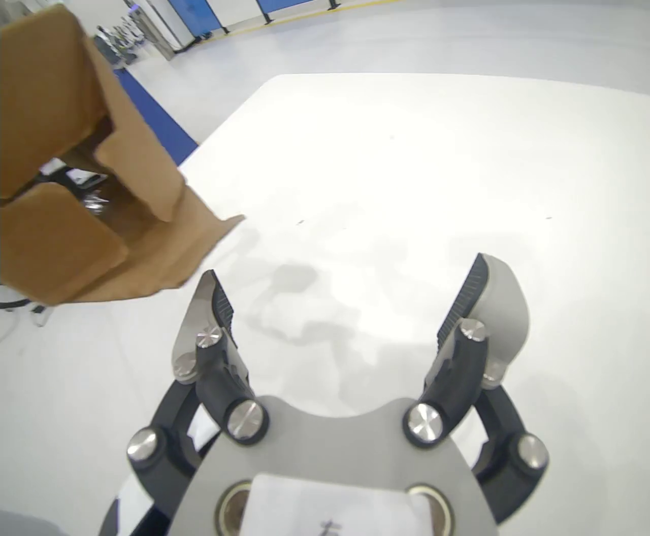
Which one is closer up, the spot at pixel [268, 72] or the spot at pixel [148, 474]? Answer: the spot at pixel [148, 474]
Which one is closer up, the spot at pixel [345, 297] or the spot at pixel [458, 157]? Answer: the spot at pixel [345, 297]
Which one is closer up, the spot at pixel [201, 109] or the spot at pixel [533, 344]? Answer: the spot at pixel [533, 344]
